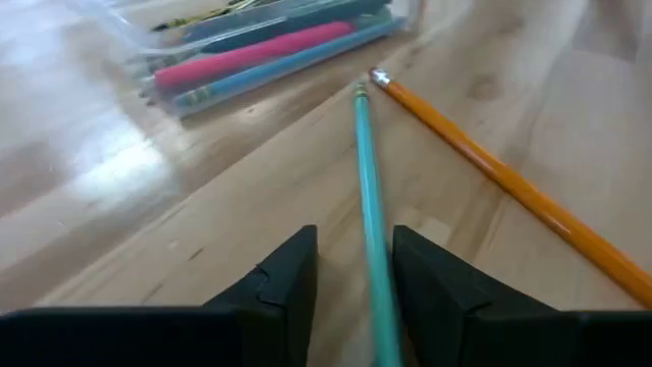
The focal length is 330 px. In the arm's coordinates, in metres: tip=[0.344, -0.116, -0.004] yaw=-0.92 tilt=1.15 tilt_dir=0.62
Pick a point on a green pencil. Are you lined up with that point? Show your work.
Green pencil: pixel (369, 194)
Going straight down, the gripper lands at: (356, 251)
Gap right in the image ≈ 0.006 m
Gap up in the image ≈ 0.023 m
Image right, in the arm's axes = (cos(yaw), sin(yaw)) = (cos(-0.92), sin(-0.92)) = (0.606, -0.796)
Image up, in the arm's axes = (-sin(yaw), cos(yaw)) = (0.796, 0.606)
Move = gap right × image right + gap up × image up = 0.006 × (0.606, -0.796) + 0.023 × (0.796, 0.606) = (0.022, 0.009) m
Goal = tip + move = (0.344, -0.116) + (0.022, 0.009) = (0.366, -0.107) m
Distance to move = √(0.022² + 0.009²) = 0.024 m
Lined up (within 0.02 m)? 0.024 ≥ 0.02, so no
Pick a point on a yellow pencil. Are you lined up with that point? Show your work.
Yellow pencil: pixel (509, 178)
Going straight down, the gripper lands at: (356, 251)
Gap right in the image ≈ 0.064 m
Gap up in the image ≈ 0.033 m
Image right, in the arm's axes = (cos(yaw), sin(yaw)) = (cos(-0.92), sin(-0.92)) = (0.606, -0.796)
Image up, in the arm's axes = (-sin(yaw), cos(yaw)) = (0.796, 0.606)
Move = gap right × image right + gap up × image up = 0.064 × (0.606, -0.796) + 0.033 × (0.796, 0.606) = (0.065, -0.031) m
Goal = tip + move = (0.344, -0.116) + (0.065, -0.031) = (0.409, -0.147) m
Distance to move = √(0.065² + (-0.031)²) = 0.072 m
Lined up (within 0.02 m)? 0.072 ≥ 0.02, so no
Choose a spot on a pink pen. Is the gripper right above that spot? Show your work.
Pink pen: pixel (250, 59)
Going straight down, the gripper lands at: (356, 251)
Gap right in the image ≈ -0.055 m
Gap up in the image ≈ 0.124 m
Image right, in the arm's axes = (cos(yaw), sin(yaw)) = (cos(-0.92), sin(-0.92)) = (0.606, -0.796)
Image up, in the arm's axes = (-sin(yaw), cos(yaw)) = (0.796, 0.606)
Move = gap right × image right + gap up × image up = -0.055 × (0.606, -0.796) + 0.124 × (0.796, 0.606) = (0.065, 0.119) m
Goal = tip + move = (0.344, -0.116) + (0.065, 0.119) = (0.409, 0.003) m
Distance to move = √(0.065² + 0.119²) = 0.136 m
Lined up (within 0.02 m)? 0.136 ≥ 0.02, so no
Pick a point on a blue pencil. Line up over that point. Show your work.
Blue pencil: pixel (275, 70)
Going straight down, the gripper lands at: (356, 251)
Gap right in the image ≈ -0.040 m
Gap up in the image ≈ 0.116 m
Image right, in the arm's axes = (cos(yaw), sin(yaw)) = (cos(-0.92), sin(-0.92)) = (0.606, -0.796)
Image up, in the arm's axes = (-sin(yaw), cos(yaw)) = (0.796, 0.606)
Move = gap right × image right + gap up × image up = -0.040 × (0.606, -0.796) + 0.116 × (0.796, 0.606) = (0.068, 0.102) m
Goal = tip + move = (0.344, -0.116) + (0.068, 0.102) = (0.412, -0.014) m
Distance to move = √(0.068² + 0.102²) = 0.123 m
Lined up to begin with (within 0.02 m)? 0.123 ≥ 0.02, so no
